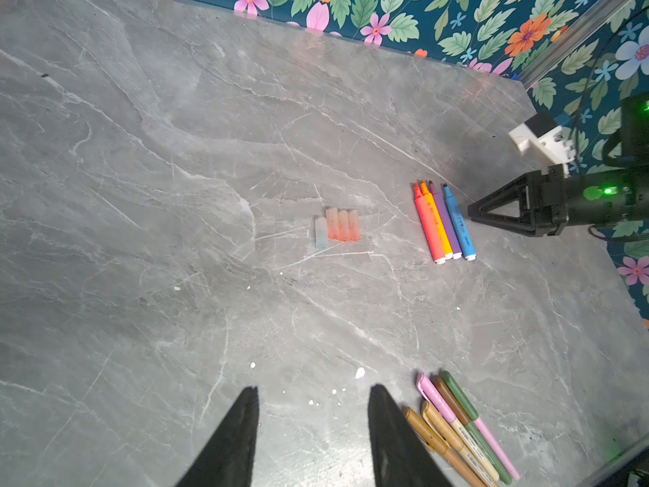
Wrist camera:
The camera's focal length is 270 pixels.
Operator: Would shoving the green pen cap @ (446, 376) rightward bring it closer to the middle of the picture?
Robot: no
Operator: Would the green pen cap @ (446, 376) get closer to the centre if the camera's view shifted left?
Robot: no
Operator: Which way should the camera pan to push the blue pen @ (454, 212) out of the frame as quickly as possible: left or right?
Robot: left
